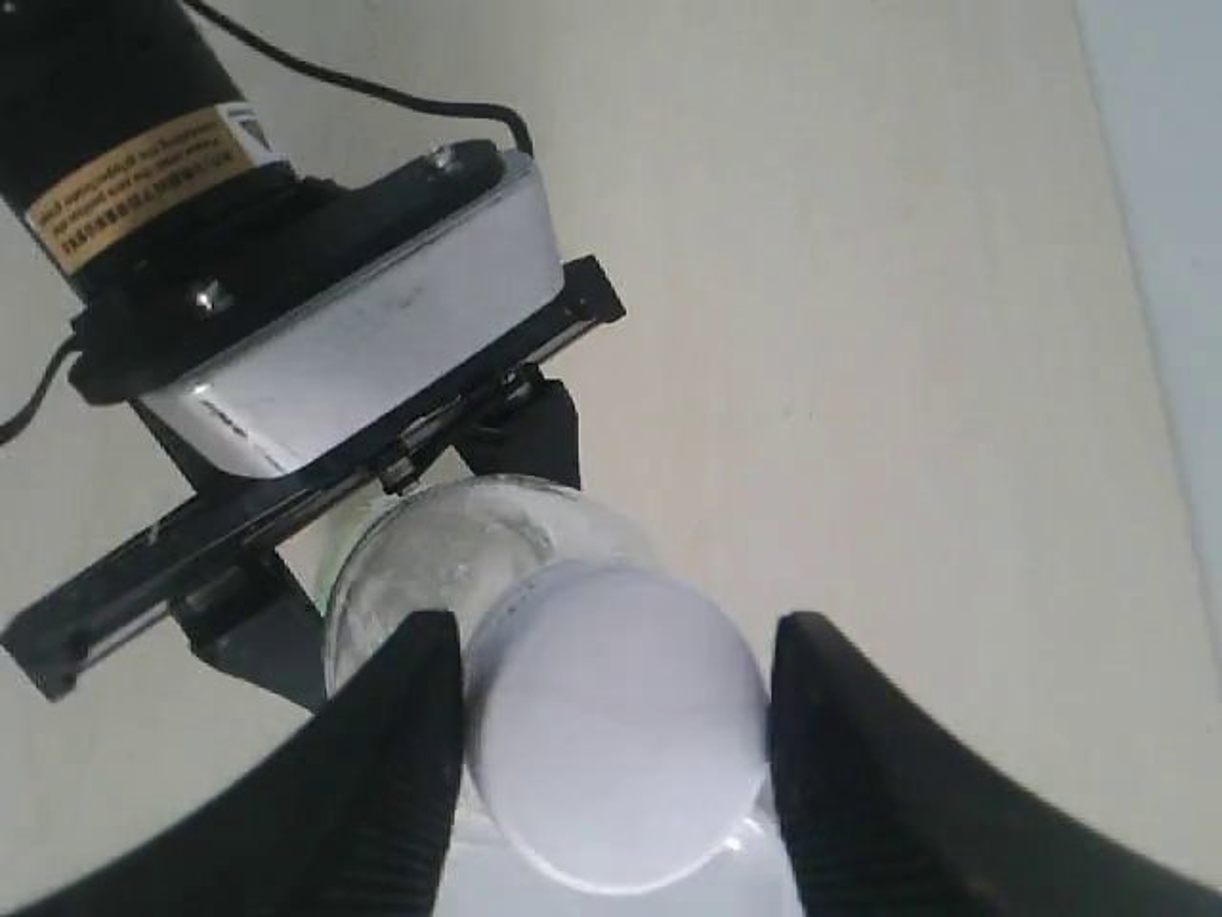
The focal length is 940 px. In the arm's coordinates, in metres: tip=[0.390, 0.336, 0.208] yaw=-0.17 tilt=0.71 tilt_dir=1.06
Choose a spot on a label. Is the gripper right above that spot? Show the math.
Label: pixel (197, 151)
Spot straight below the gripper: (410, 702)
Offset right in the image ≈ -0.070 m
Offset up in the image ≈ 0.106 m
Image right, in the arm's axes = (cos(yaw), sin(yaw)) = (cos(-0.17), sin(-0.17)) = (0.986, -0.169)
Image up, in the arm's axes = (-sin(yaw), cos(yaw)) = (0.169, 0.986)
Move = offset right · image right + offset up · image up = -0.070 · (0.986, -0.169) + 0.106 · (0.169, 0.986) = (-0.051, 0.116) m
Goal = tip + move = (0.390, 0.336) + (-0.051, 0.116) = (0.339, 0.452) m
Distance to move = √((-0.051)² + 0.116²) = 0.127 m
Lined up (within 0.02 m)? 0.127 ≥ 0.02, so no
